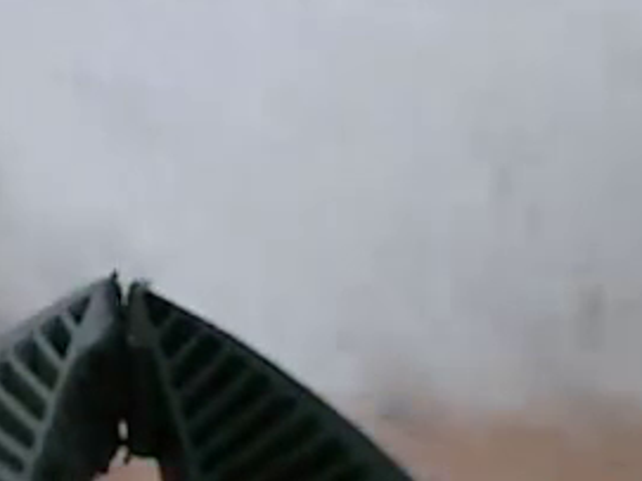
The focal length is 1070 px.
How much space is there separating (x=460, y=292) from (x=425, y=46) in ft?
0.105

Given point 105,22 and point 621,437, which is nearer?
point 105,22

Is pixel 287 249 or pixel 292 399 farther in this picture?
pixel 287 249

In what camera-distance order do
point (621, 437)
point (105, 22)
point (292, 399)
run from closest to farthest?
point (292, 399)
point (105, 22)
point (621, 437)

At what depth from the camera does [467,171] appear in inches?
5.55

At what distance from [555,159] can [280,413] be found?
5.5cm

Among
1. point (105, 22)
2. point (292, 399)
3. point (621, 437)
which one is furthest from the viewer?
point (621, 437)

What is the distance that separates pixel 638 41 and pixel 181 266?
0.064 m

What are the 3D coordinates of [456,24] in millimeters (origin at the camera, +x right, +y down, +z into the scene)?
(17, -27, 136)

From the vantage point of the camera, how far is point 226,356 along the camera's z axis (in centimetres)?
11.3

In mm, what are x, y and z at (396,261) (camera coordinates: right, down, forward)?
(10, 3, 142)

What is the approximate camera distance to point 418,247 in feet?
0.466

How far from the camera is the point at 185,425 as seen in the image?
10.6cm

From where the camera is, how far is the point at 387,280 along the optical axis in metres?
0.142

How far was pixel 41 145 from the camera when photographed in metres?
0.131

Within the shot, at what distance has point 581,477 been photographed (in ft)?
0.502

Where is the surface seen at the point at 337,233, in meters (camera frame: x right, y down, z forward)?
(0.002, -0.001, 0.140)

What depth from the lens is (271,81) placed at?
13.4 cm

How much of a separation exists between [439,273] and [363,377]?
17 millimetres

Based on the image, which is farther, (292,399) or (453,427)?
(453,427)

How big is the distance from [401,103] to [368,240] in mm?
18

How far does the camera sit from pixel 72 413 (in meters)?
0.106
